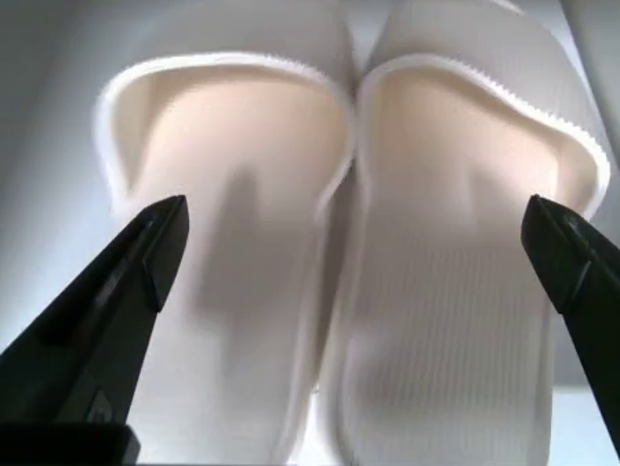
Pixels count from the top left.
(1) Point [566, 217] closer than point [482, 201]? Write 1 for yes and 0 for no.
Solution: 1
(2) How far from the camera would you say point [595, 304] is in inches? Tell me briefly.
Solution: Roughly 3.6 inches from the viewpoint.
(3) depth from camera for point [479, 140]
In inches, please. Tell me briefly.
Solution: 6.3 inches or so.
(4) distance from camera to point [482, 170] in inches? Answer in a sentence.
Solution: The camera is 6.2 inches from point [482, 170].
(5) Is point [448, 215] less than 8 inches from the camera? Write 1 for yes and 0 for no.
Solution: 1
